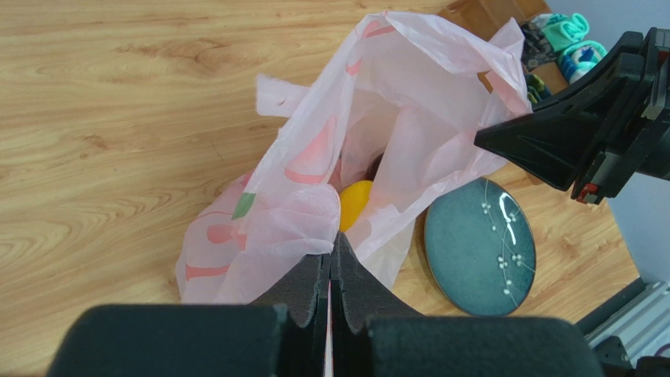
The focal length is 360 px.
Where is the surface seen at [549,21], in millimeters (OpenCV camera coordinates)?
(396, -308, 666)

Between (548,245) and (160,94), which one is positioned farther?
(548,245)

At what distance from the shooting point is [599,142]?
233 mm

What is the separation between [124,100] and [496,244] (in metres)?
0.552

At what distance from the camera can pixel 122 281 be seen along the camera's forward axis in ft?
1.212

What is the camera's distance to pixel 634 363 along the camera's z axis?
2.052 feet

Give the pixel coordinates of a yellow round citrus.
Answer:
(356, 204)

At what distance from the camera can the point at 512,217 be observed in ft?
1.889

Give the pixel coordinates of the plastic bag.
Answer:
(389,100)

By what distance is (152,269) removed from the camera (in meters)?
0.383

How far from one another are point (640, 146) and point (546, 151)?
6.2cm

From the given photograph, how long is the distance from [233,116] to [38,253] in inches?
9.90

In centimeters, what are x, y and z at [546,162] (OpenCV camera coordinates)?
(16.1, -2.0, 27.4)

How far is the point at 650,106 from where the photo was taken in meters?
0.192

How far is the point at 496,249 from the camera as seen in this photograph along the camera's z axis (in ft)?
1.836

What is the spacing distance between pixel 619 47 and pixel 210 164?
0.393 meters

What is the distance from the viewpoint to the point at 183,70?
45.0cm

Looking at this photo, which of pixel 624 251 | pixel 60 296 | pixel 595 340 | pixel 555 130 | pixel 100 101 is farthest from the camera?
pixel 624 251

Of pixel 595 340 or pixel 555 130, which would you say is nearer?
pixel 555 130
